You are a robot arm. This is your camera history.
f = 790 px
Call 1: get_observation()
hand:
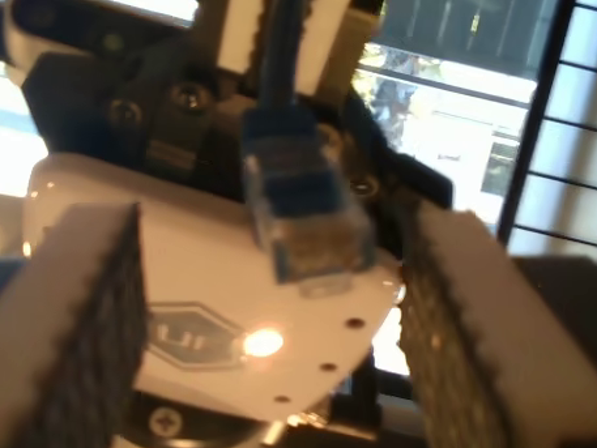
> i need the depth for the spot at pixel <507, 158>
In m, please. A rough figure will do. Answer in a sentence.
From the lens, the spot at pixel <507, 158> is about 2.4m away.
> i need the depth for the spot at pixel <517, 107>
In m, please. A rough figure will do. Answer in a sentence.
The camera sees the spot at pixel <517, 107> at a depth of 2.4m.
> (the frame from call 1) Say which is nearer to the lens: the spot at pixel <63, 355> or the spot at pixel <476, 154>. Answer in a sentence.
Of the spot at pixel <476, 154> and the spot at pixel <63, 355>, the one nearer the lens is the spot at pixel <63, 355>.
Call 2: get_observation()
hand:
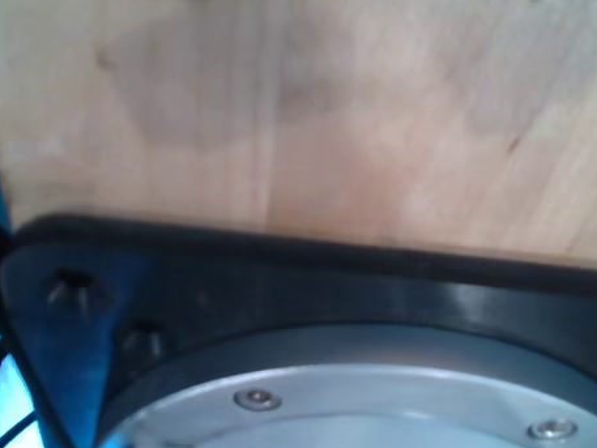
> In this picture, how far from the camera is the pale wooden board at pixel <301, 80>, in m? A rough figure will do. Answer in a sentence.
The pale wooden board at pixel <301, 80> appears at a camera distance of 0.1m.
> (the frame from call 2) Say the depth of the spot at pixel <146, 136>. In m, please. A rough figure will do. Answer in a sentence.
From where the picture was taken, the spot at pixel <146, 136> is about 0.1m away.
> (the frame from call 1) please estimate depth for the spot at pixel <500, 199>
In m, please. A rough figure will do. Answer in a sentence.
As far as I can tell, the spot at pixel <500, 199> is 2.3m from the camera.
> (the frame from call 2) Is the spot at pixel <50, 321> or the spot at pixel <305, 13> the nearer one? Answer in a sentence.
Between the spot at pixel <50, 321> and the spot at pixel <305, 13>, the lens is nearest to the spot at pixel <305, 13>.
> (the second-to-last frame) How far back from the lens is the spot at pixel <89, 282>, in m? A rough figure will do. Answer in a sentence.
From the lens, the spot at pixel <89, 282> is about 0.1m away.
